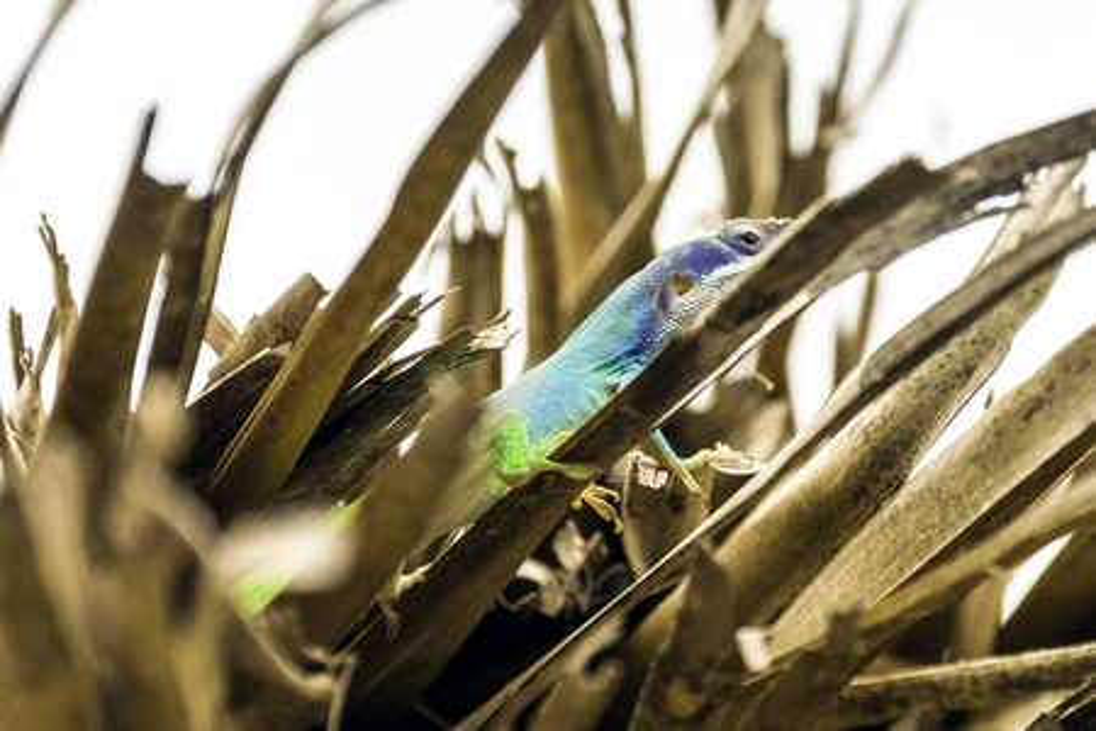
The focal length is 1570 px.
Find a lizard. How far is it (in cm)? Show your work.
Position in the image: (583, 386)
Edge pixels: (247, 610), (787, 220)
Size in pixels = √((787 - 247)² + (610 - 220)²) = 666 px
True size ≈ 12.5 cm
Depth = focal length × true size / size in pixels = 1570 × 12.5 / 666 = 29.5 cm
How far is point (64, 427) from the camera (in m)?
0.191
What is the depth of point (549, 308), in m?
0.315
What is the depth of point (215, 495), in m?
0.209
